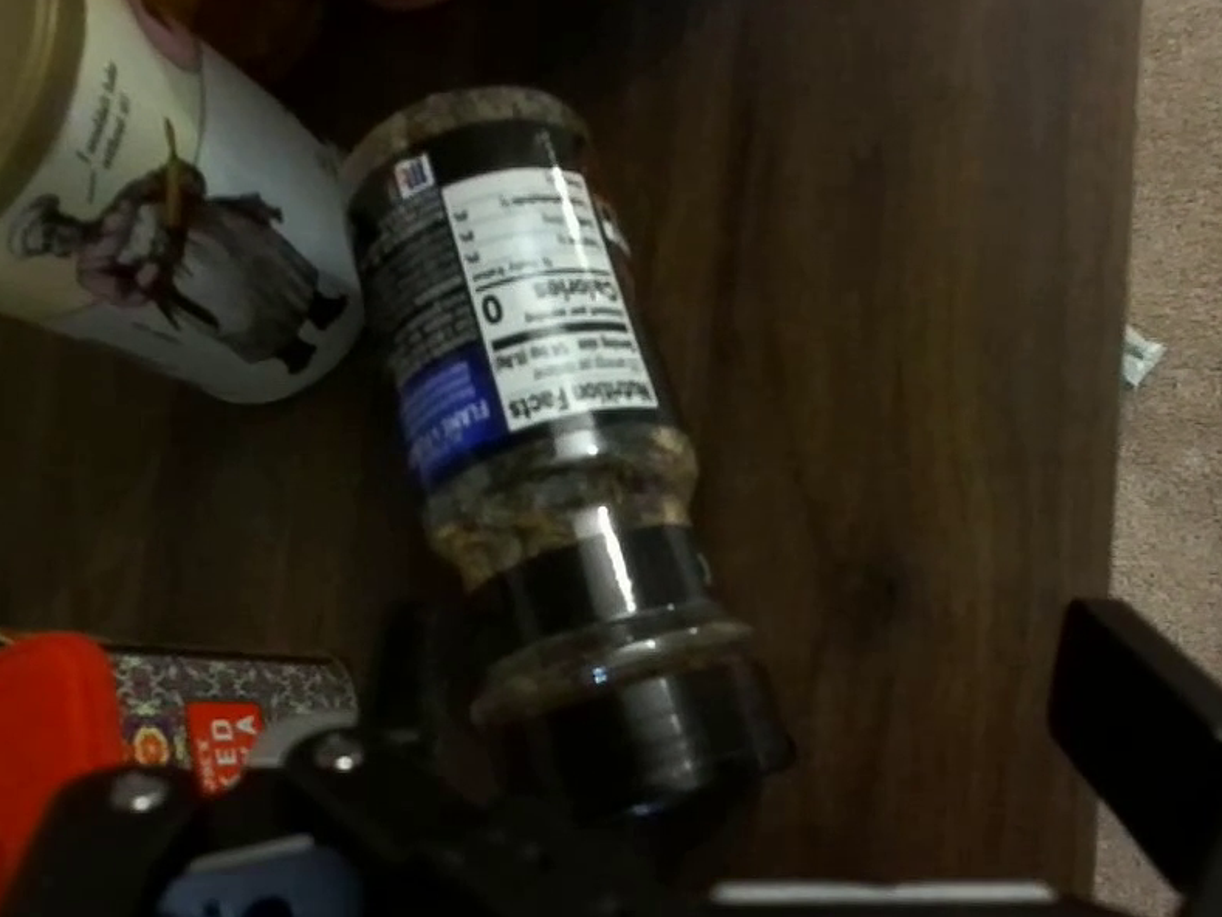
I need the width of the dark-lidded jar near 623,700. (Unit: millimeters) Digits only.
46
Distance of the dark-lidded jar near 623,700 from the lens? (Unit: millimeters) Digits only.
180
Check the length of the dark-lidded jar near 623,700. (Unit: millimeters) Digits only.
130
